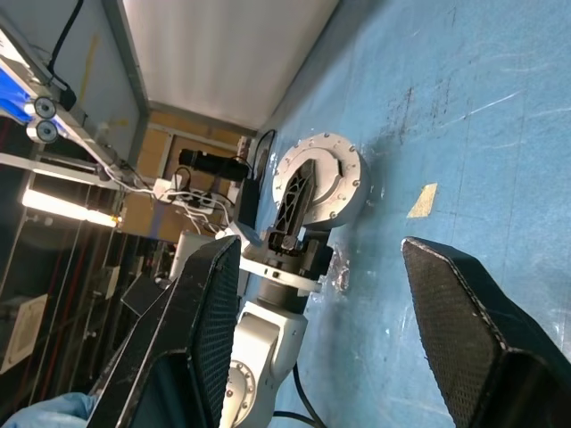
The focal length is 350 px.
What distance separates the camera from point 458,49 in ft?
0.842

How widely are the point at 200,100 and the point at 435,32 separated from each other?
3.048ft

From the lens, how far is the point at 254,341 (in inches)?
10.84

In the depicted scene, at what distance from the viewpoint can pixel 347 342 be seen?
0.302 m

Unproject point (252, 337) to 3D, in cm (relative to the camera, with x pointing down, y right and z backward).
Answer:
(9.7, -2.3, -27.8)

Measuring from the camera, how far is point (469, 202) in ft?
0.686

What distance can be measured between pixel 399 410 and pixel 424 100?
0.230 meters

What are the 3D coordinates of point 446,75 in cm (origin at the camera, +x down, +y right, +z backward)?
(-10.5, 12.4, -26.3)

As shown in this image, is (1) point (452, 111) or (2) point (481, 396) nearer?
(2) point (481, 396)

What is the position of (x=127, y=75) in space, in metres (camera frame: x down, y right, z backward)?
(-0.324, -0.357, -0.809)

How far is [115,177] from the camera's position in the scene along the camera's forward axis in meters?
0.914

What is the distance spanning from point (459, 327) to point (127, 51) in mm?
855

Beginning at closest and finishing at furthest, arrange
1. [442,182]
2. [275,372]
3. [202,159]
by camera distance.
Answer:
1. [442,182]
2. [275,372]
3. [202,159]

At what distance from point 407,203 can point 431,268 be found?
0.632 ft

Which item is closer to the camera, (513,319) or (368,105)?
(513,319)

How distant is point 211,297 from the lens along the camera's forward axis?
72mm

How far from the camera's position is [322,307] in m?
0.366

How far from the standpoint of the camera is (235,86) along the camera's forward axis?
1028 mm

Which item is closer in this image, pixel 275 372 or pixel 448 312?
pixel 448 312

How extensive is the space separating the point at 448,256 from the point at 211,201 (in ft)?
3.541

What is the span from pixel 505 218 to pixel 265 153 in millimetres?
838

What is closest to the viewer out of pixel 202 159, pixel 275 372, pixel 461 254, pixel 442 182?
pixel 461 254

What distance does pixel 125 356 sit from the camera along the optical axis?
62mm
